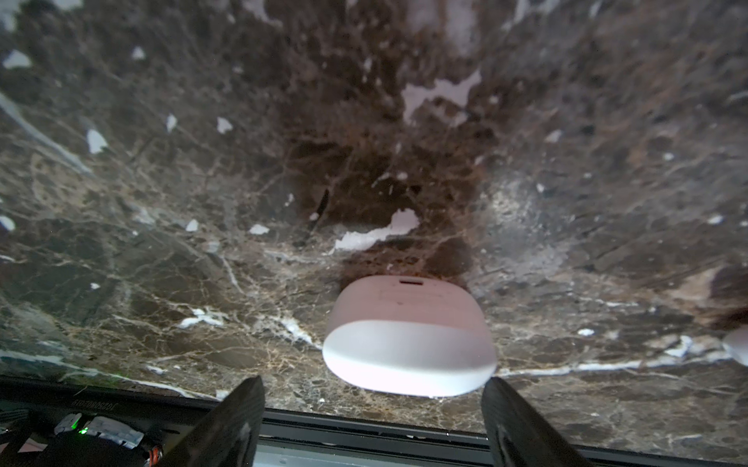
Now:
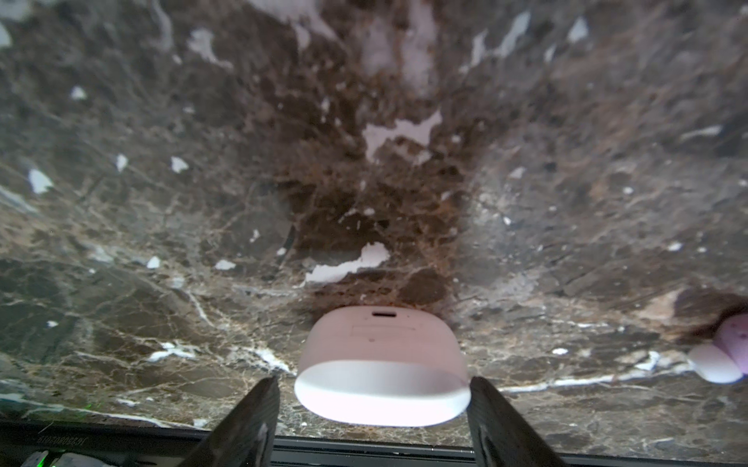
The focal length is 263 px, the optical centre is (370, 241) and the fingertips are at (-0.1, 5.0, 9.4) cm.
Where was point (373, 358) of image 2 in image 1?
[402, 320]
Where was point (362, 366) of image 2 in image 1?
[391, 328]
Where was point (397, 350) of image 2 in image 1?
[425, 313]
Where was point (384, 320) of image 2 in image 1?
[412, 287]
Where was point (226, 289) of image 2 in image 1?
[258, 255]
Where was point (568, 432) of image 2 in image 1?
[589, 422]
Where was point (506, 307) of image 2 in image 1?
[533, 281]
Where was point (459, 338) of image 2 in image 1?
[484, 313]
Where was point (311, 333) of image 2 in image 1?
[337, 301]
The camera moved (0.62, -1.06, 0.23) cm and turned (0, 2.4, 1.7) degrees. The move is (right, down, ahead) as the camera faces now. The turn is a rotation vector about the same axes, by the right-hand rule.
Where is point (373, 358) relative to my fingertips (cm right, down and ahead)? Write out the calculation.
Match in image 1: (402, 320)
Lens distortion: small
Corrected for the turn = (402, 320) rotated by (0, -2.4, -1.7) degrees = (393, 319)
Shift in y = 319 - 358 = -39 px
Pixels from centre = 319 - 241 = 78 px
Depth = (focal length * move down - pixels from centre * move ahead) / shift = (263 * (-1.06) - 78 * 0.23) / (-39) = (-278.78 - 17.94) / (-39) = -296.72 / (-39) = 7.6 cm
Right of the camera: about 0.1 cm
Down from the camera: about 3.2 cm
Offset = (right, down, depth) - fingertips = (0.1, 3.2, 7.6) - (-0.1, 5.0, 9.4) = (0.2, -1.8, -1.8) cm
Between the fingers? no
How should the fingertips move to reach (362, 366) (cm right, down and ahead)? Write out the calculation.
Match in image 1: (391, 328)
Lens distortion: small
Corrected for the turn = (391, 328) rotated by (0, -2.4, -1.7) degrees = (383, 327)
Shift in y = 327 - 366 = -39 px
Pixels from centre = 327 - 241 = 86 px
Depth = (focal length * move down - pixels from centre * move ahead) / shift = (263 * (-1.06) - 86 * 0.23) / (-39) = (-278.78 - 19.78) / (-39) = -298.56 / (-39) = 7.7 cm
Right of the camera: about -0.2 cm
Down from the camera: about 3.4 cm
Offset = (right, down, depth) - fingertips = (-0.2, 3.4, 7.7) - (-0.1, 5.0, 9.4) = (-0.1, -1.6, -1.7) cm
Between the fingers? no
